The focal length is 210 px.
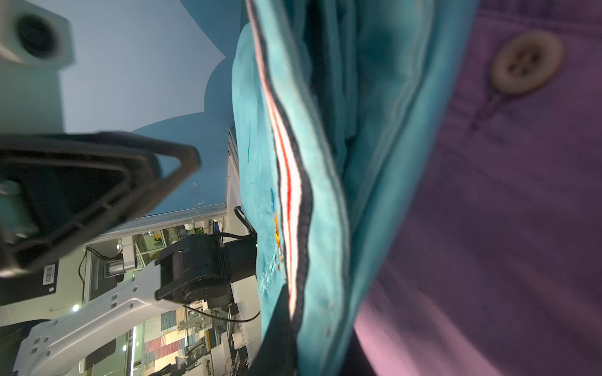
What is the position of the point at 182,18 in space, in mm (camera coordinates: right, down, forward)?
(-198, -259, 355)

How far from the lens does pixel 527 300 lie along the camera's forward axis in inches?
3.03

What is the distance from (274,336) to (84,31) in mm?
495

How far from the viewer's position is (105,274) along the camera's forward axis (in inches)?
26.23

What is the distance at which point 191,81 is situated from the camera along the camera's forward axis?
1.407ft

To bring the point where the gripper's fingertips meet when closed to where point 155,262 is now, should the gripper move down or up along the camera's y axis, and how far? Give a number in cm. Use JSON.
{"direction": "down", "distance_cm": 5.1}

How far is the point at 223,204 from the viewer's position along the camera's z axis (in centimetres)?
71.0

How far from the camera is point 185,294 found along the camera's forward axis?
29.2cm

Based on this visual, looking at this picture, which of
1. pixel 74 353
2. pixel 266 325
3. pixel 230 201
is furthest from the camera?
pixel 230 201

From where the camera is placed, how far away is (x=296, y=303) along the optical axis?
6.8cm

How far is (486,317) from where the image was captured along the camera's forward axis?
0.089 meters

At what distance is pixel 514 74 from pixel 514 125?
0.050 ft

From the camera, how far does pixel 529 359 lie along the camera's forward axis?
0.079 metres

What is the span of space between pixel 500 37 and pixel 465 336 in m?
0.115

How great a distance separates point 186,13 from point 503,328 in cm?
49.8

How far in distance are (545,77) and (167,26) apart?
0.471 m

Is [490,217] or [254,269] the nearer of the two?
[490,217]

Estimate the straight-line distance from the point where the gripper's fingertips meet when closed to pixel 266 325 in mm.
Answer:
113

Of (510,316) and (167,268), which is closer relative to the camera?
(510,316)

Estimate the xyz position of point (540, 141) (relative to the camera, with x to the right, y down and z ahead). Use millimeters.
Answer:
(76, -12, 66)

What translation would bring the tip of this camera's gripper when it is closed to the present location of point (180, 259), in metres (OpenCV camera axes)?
(-0.178, 0.052, 0.212)

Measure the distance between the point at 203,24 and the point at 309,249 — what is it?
44.6cm

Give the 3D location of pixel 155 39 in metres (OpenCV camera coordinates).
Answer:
(-0.248, -0.232, 0.362)

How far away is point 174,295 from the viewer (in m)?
0.280

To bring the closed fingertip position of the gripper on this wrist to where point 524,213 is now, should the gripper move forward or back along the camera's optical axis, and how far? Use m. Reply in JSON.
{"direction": "back", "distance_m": 0.022}

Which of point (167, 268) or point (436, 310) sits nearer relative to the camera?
point (436, 310)

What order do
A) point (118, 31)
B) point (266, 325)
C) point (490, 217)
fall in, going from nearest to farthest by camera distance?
point (490, 217)
point (266, 325)
point (118, 31)
